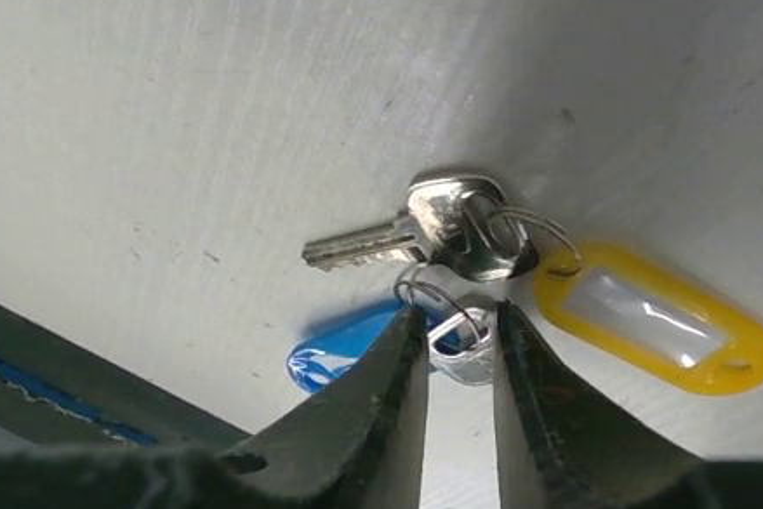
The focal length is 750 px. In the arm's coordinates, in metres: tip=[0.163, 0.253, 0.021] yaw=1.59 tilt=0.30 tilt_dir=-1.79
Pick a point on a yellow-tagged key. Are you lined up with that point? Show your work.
Yellow-tagged key: pixel (624, 304)
Where the gripper would land: (456, 296)
Error right in the picture ≈ 0.032 m
Error up in the picture ≈ 0.011 m
Picture right, in the arm's axes = (cos(yaw), sin(yaw)) = (cos(1.59), sin(1.59)) = (-0.019, 1.000)
Picture up, in the arm's axes = (-sin(yaw), cos(yaw)) = (-1.000, -0.019)
Move = error right · picture right + error up · picture up = 0.032 · (-0.019, 1.000) + 0.011 · (-1.000, -0.019) = (-0.012, 0.032) m
New position = tip + move = (0.163, 0.253) + (-0.012, 0.032) = (0.151, 0.285) m
Distance to move = √((-0.012)² + 0.032²) = 0.034 m
Lined up (within 0.02 m)? 0.034 ≥ 0.02, so no
